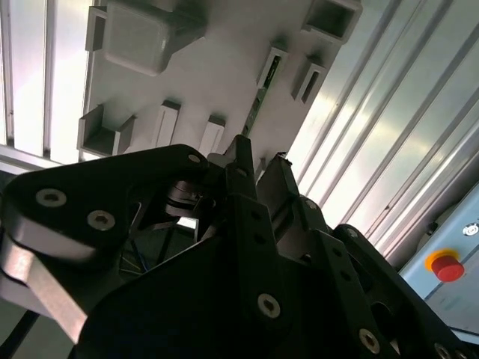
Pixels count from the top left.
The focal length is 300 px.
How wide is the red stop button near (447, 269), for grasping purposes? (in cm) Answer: About 3.0 centimeters.
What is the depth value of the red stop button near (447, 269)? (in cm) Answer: Maybe 32.2 centimeters.
